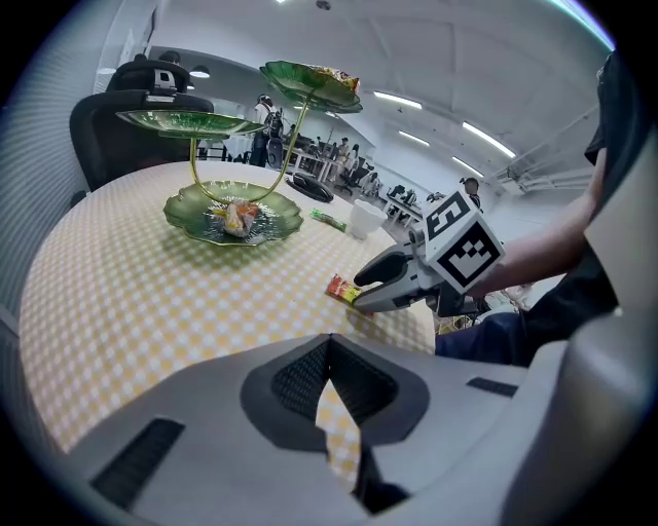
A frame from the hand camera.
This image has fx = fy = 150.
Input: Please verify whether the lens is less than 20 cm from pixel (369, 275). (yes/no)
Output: No
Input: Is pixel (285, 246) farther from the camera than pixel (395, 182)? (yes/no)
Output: No
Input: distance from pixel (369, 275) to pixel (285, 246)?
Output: About 16.4 cm
